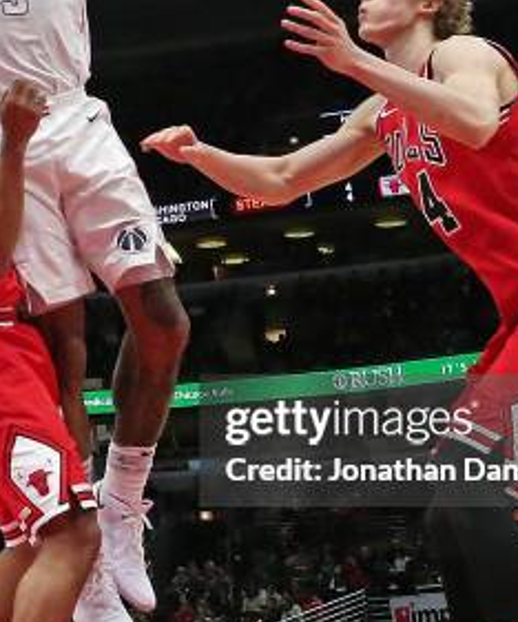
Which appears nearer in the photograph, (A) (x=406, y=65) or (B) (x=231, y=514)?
(A) (x=406, y=65)

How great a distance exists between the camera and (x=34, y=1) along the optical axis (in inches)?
216

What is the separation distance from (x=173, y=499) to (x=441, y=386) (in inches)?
307

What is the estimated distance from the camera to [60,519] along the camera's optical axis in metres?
4.88

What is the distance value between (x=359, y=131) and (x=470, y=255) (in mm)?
678

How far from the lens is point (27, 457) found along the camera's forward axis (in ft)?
15.9

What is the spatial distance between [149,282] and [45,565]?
3.62ft

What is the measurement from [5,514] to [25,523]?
0.12 meters

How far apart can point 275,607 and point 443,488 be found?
26036mm

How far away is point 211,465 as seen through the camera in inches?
1151

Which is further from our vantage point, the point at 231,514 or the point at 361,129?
the point at 231,514

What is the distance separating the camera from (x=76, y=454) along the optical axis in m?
5.10

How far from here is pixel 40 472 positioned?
15.9 ft

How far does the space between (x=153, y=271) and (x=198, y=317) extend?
34.0 m

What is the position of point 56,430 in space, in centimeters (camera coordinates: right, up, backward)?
(-61, -36, -492)

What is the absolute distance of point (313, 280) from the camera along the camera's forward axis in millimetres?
37764

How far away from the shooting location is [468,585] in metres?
4.73

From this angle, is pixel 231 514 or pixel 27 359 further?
pixel 231 514

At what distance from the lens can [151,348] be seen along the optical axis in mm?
5632

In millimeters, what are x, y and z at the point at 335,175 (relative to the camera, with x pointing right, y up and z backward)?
(258, 456, -5537)

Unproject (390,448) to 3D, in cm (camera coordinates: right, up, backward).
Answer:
(73, -76, -926)
